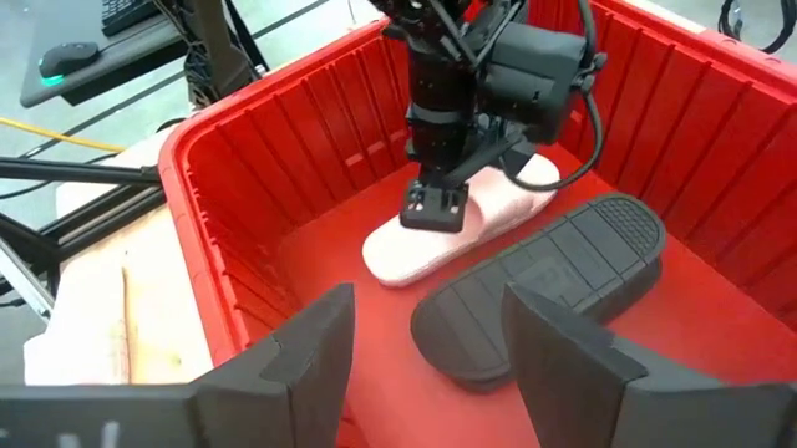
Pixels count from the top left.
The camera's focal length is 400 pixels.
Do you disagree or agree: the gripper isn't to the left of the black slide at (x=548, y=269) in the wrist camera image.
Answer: disagree
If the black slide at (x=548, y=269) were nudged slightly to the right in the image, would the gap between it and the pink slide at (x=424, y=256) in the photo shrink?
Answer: no
